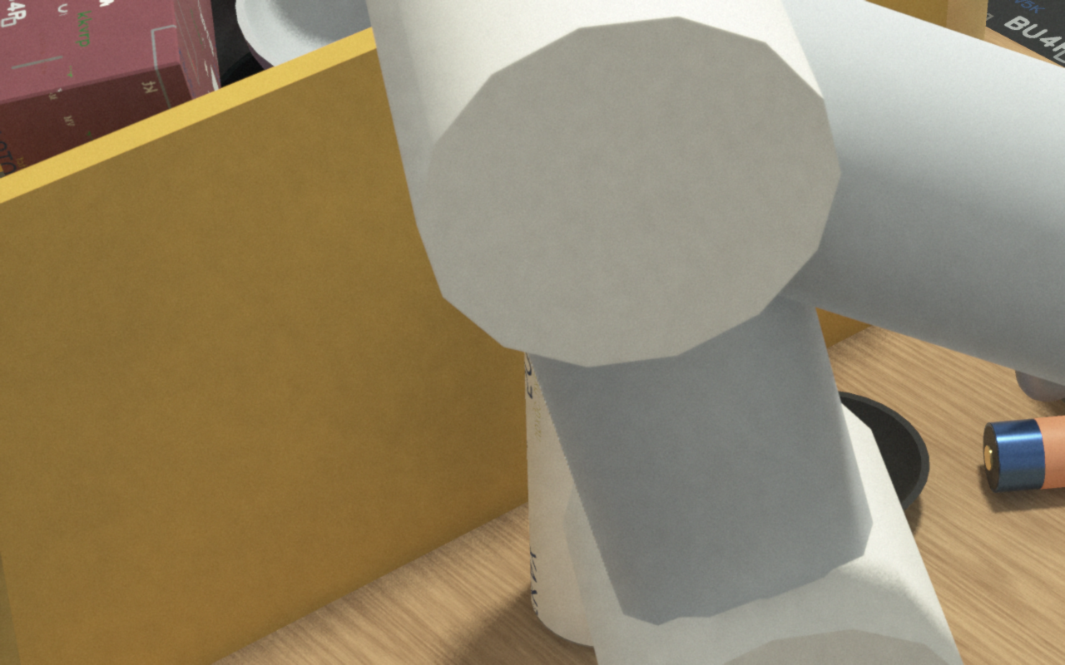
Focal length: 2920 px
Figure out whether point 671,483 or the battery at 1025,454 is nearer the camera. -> Point 671,483, by the look of it.
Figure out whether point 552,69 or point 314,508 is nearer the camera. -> Point 552,69, by the look of it.
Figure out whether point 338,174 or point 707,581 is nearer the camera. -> Point 707,581, by the look of it.
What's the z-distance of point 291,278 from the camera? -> About 36.9 inches from the camera.
